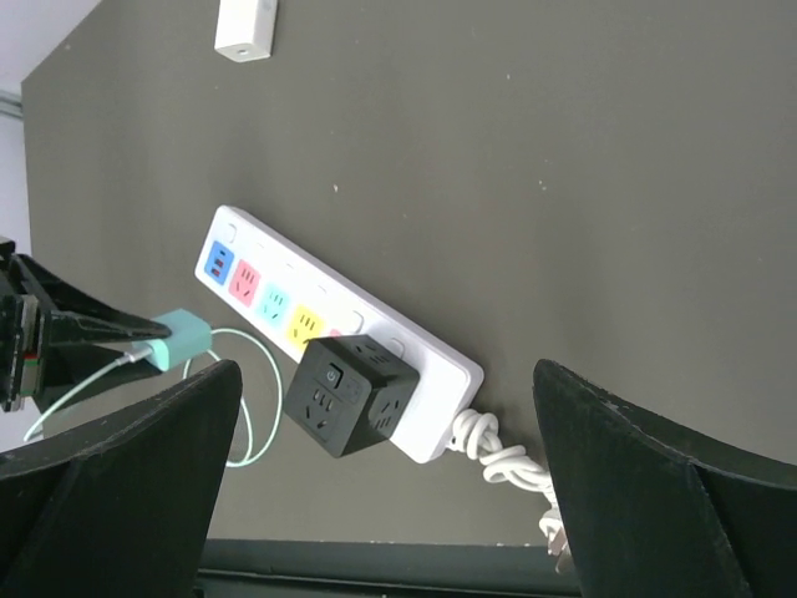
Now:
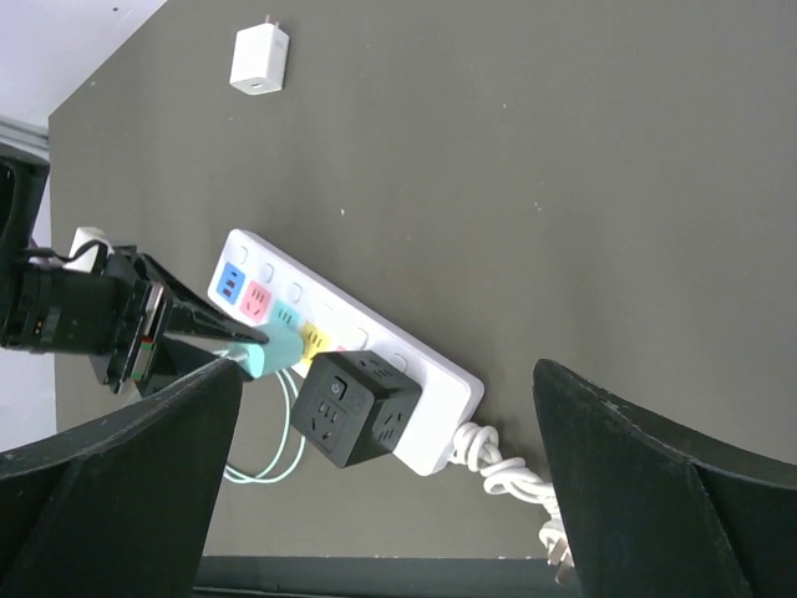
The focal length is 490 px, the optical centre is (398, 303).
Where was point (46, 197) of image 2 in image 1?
[21, 170]
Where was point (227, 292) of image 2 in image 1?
[215, 271]
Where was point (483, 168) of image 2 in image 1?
[485, 144]
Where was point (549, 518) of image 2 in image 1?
[550, 507]
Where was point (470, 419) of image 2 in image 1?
[469, 405]
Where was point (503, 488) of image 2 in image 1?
[503, 477]
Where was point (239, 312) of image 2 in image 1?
[228, 293]
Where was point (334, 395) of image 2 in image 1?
[329, 383]
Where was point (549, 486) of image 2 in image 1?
[550, 478]
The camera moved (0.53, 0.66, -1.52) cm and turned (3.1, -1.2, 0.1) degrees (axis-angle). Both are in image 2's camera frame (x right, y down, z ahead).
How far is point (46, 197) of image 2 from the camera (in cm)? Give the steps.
In image 1: (21, 170)
Lens distortion: small
Corrected for the turn = (21, 170) rotated by (-3.1, 1.2, -0.1) degrees = (42, 201)
Disparity in x = 42 − 46 = -4 px, too small to triangulate
Estimated depth ≈ 84.7 cm
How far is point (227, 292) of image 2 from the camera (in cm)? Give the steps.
In image 1: (215, 271)
Lens distortion: small
Corrected for the turn = (215, 271) rotated by (-3.1, 1.2, -0.1) degrees = (227, 298)
Disparity in y = 298 − 292 = 6 px, too small to triangulate
Estimated depth ≈ 48.6 cm
